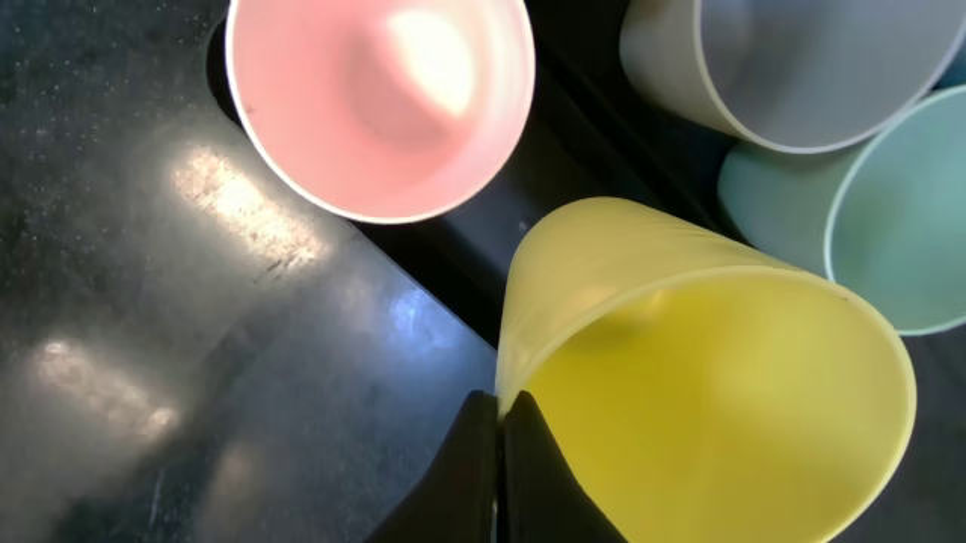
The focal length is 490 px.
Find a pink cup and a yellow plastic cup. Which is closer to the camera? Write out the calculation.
Pink cup: pixel (384, 83), depth ≈ 19.7 cm
Yellow plastic cup: pixel (713, 370), depth ≈ 13.2 cm
Comparison: 13.2 < 19.7
Answer: yellow plastic cup
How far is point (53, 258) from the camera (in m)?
0.210
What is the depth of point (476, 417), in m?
0.085
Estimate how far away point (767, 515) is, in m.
0.104
